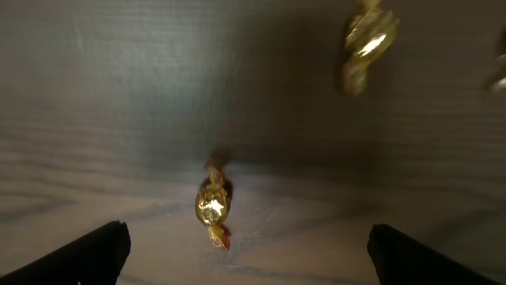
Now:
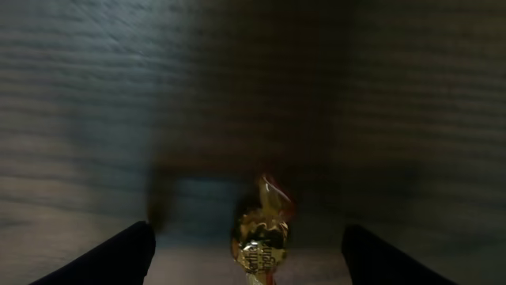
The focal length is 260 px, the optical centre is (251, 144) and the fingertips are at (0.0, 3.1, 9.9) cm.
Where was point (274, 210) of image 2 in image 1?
[216, 183]
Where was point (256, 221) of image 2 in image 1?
[207, 192]
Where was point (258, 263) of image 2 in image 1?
[210, 217]
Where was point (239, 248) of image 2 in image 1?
[199, 207]
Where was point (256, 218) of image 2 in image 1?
[208, 190]
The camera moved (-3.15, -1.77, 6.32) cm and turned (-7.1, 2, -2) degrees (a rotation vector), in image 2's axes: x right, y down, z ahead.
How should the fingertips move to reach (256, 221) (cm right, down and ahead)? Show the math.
Same point in image 1: (207, 192)
Lens distortion: small
With the camera's turn undone = (207, 192) rotated by (7.1, -2, 2) degrees = (197, 158)
Disparity in y = 158 − 221 = -63 px
Pixels from centre = 158 − 144 = 14 px
Depth = (focal length × move down − pixels from centre × move ahead) / disparity = (260 × (-1.77) − 14 × 6.32) / (-63) = (-460.2 − 88.48) / (-63) = -548.68 / (-63) = 8.7 cm
Right of the camera = (x − centre x) × depth / focal length = (256 − 251) × 8.7 / 260 = 0.2 cm
Down from the camera = (y − centre y) × depth / focal length = (221 − 144) × 8.7 / 260 = 2.6 cm
Offset = (right, down, depth) − fingertips = (0.2, 2.6, 8.7) − (0.0, 3.1, 9.9) = (0.2, -0.5, -1.2) cm
Between the fingers? maybe
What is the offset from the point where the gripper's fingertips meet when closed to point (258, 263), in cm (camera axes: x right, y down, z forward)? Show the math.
Same point in image 1: (210, 217)
Lens distortion: small
With the camera's turn undone = (210, 217) rotated by (7.1, -2, 2) degrees = (200, 182)
Disparity in y = 182 − 263 = -81 px
Pixels from centre = 182 − 144 = 38 px
Depth = (focal length × move down − pixels from centre × move ahead) / disparity = (260 × (-1.77) − 38 × 6.32) / (-81) = (-460.2 − 240.16) / (-81) = -700.36 / (-81) = 8.6 cm
Right of the camera = (x − centre x) × depth / focal length = (258 − 251) × 8.6 / 260 = 0.2 cm
Down from the camera = (y − centre y) × depth / focal length = (263 − 144) × 8.6 / 260 = 3.9 cm
Offset = (right, down, depth) − fingertips = (0.2, 3.9, 8.6) − (0.0, 3.1, 9.9) = (0.2, 0.8, -1.3) cm
Between the fingers? yes
